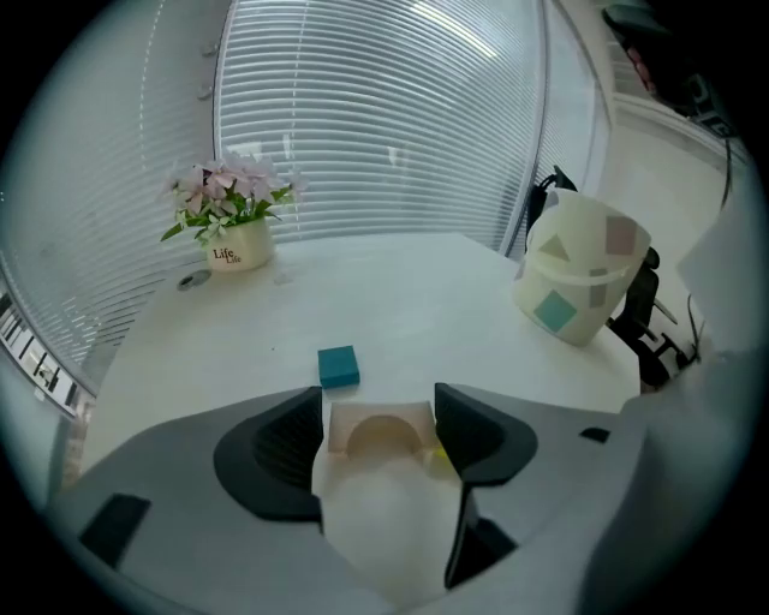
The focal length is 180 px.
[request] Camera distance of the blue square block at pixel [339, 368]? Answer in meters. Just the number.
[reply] 0.134
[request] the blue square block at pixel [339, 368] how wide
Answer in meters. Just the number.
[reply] 0.030
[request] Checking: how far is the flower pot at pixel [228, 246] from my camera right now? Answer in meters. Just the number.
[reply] 0.229
